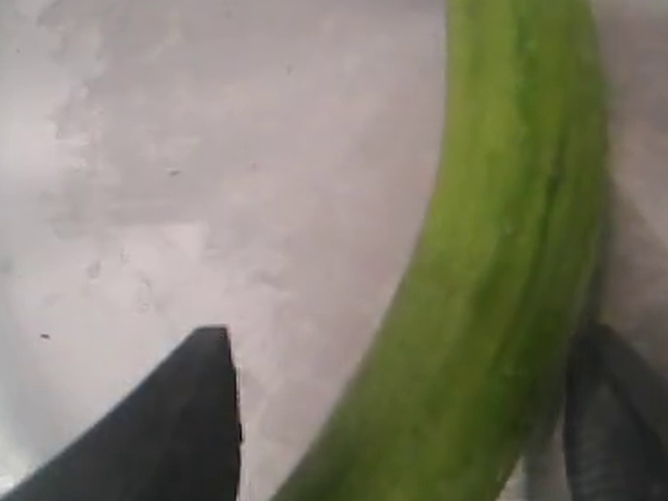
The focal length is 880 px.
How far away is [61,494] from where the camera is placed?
0.267ft

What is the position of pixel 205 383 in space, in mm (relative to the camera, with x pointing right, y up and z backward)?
(-14, -15, -102)

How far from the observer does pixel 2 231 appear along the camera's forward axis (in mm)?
186

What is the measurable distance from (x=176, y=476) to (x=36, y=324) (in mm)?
94

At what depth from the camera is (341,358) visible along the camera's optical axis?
15.2 cm

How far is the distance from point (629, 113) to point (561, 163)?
22mm

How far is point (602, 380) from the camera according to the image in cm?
10.0

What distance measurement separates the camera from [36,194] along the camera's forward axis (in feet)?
0.607

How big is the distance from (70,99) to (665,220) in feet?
0.399

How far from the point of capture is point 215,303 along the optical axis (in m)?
0.164

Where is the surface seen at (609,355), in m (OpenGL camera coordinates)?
(0.032, -0.012, -0.104)

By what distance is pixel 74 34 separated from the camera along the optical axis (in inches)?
7.47

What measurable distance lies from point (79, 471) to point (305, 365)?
0.237 ft

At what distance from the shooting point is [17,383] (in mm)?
175

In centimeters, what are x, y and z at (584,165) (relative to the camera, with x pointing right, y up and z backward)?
(3.7, 1.3, -12.8)

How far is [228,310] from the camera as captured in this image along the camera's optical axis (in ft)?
0.534

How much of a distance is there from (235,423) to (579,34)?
0.077 m

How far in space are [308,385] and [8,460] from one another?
5.9 centimetres
